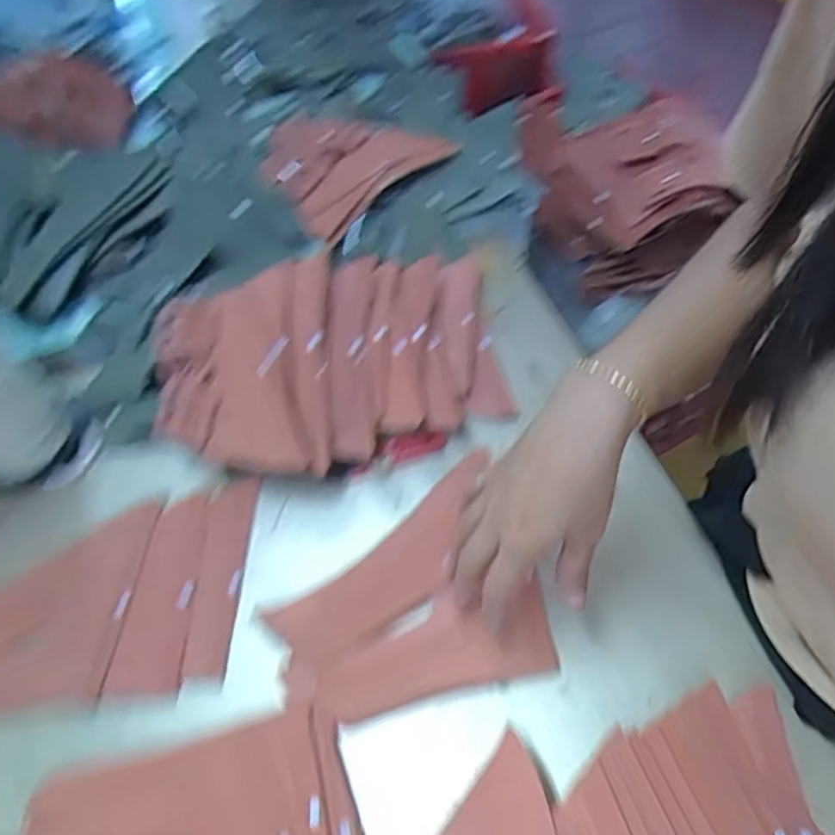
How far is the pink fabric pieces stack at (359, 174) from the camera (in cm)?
70.1
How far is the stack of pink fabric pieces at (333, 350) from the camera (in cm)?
54.9
